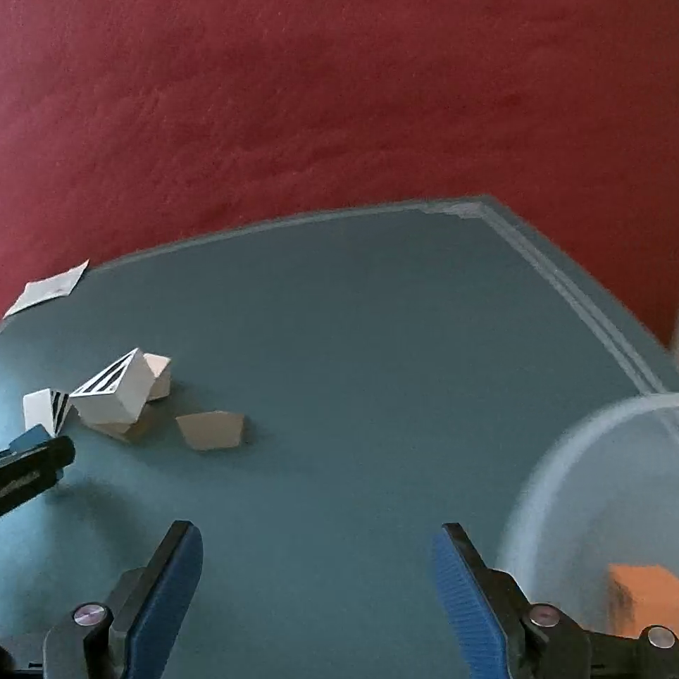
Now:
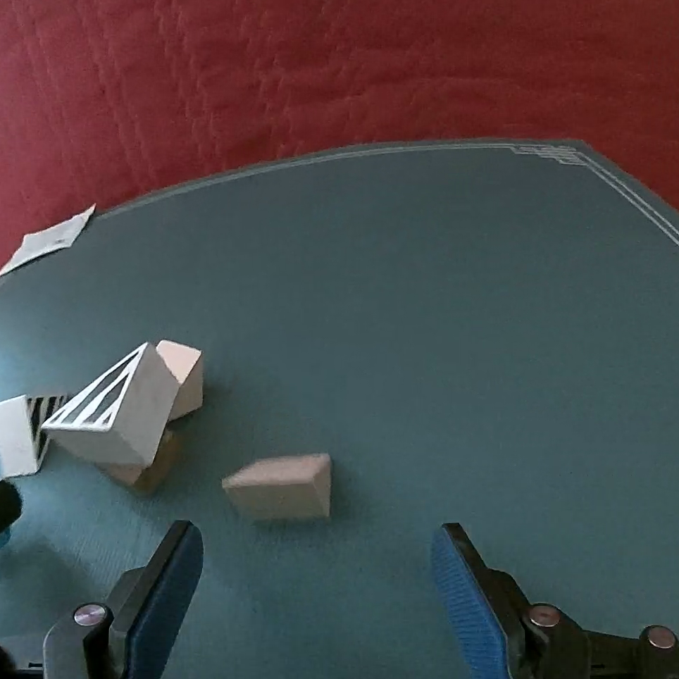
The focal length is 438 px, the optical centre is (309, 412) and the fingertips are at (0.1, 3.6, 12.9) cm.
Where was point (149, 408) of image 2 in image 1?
[137, 387]
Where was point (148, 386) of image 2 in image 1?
[137, 374]
